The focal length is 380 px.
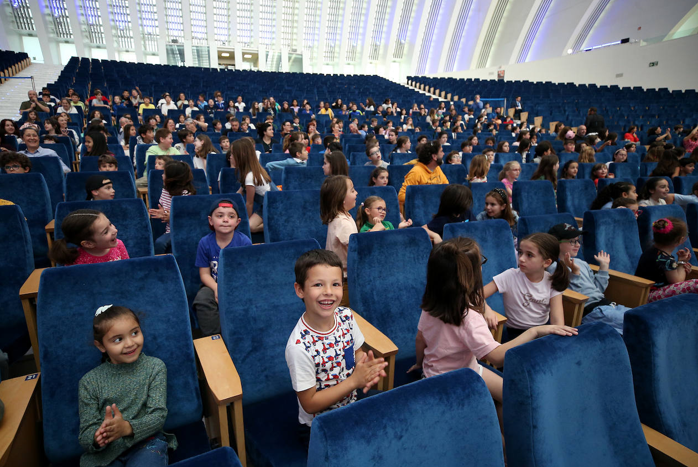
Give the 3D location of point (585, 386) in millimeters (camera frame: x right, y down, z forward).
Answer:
(565, 366, 919)

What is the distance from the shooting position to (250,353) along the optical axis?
1.40 meters

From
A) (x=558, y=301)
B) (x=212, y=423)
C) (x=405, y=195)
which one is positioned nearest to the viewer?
(x=212, y=423)

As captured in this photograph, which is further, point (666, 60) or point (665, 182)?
point (666, 60)

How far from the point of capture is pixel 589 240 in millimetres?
2473

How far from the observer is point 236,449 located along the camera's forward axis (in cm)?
122

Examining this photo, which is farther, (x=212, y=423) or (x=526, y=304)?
(x=526, y=304)

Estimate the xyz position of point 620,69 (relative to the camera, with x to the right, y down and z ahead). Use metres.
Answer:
(8.97, -5.44, 12.61)

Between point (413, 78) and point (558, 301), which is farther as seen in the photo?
point (413, 78)

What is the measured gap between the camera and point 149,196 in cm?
297

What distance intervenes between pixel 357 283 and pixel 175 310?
2.37ft

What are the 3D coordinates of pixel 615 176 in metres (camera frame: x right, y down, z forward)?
(3.03, -0.65, 4.35)

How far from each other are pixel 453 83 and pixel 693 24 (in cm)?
727

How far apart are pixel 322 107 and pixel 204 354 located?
359 inches

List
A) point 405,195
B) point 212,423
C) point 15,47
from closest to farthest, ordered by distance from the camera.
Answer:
point 212,423
point 405,195
point 15,47

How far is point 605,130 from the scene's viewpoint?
6.92 meters

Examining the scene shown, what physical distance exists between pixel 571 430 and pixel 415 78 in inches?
726

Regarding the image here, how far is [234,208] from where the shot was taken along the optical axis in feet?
6.69

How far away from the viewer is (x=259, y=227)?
2.81m

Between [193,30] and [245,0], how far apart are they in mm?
3234

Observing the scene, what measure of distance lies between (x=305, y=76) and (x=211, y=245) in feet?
48.4

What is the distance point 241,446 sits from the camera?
1120 mm

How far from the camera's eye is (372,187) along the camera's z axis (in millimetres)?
2898
